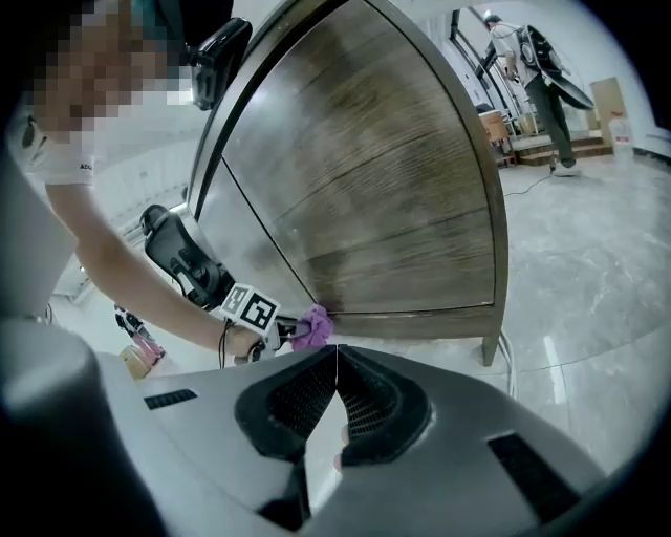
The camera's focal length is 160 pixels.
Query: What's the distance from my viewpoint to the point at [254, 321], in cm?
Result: Somewhere near 24.8 centimeters.
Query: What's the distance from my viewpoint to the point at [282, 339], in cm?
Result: Somewhere near 31.3 centimeters.
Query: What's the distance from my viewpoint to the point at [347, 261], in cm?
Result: Somewhere near 27.6 centimeters.
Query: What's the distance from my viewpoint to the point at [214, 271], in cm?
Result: Somewhere near 98.3 centimeters.
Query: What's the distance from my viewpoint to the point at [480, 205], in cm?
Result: Somewhere near 13.4 centimeters.
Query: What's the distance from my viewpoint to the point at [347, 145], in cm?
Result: Somewhere near 16.4 centimeters.
